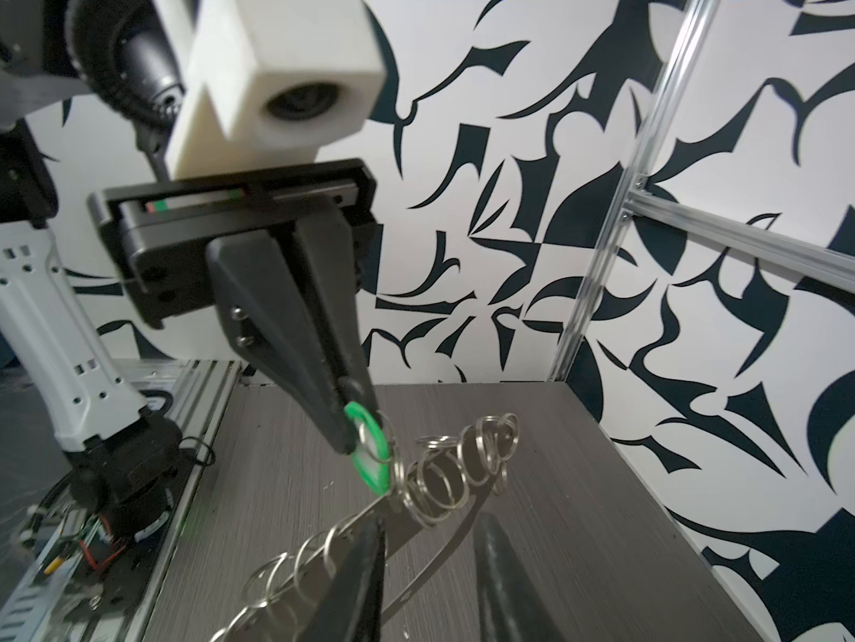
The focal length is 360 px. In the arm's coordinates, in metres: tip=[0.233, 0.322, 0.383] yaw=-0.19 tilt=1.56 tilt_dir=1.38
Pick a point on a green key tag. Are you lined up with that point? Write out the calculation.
Green key tag: at (372, 469)
Spot straight below the gripper: below the picture
Gap right in the picture: about -0.018 m
Gap up in the picture: about 0.033 m
Picture right, in the arm's axes = (cos(yaw), sin(yaw)) = (cos(-0.19), sin(-0.19)) = (0.982, -0.189)
Picture up, in the arm's axes = (-sin(yaw), cos(yaw)) = (0.189, 0.982)
Move = gap right * picture right + gap up * picture up = -0.018 * (0.982, -0.189) + 0.033 * (0.189, 0.982) = (-0.011, 0.036) m
Goal = tip + move = (0.233, 0.322) + (-0.011, 0.036) = (0.222, 0.358) m
Distance to move = sqrt((-0.011)^2 + 0.036^2) = 0.038 m
Lined up (within 0.02 m)? 0.038 >= 0.02, so no
